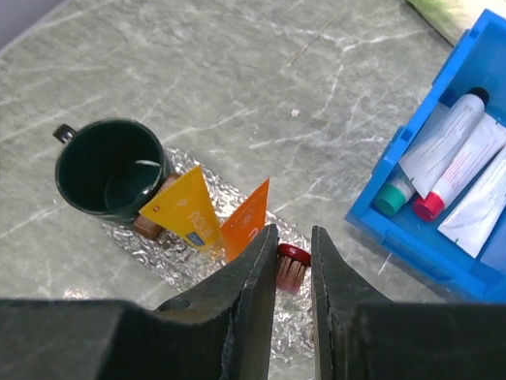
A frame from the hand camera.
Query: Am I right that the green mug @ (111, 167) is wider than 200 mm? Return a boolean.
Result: False
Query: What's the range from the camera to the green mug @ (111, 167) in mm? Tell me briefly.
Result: 385 mm, roughly.
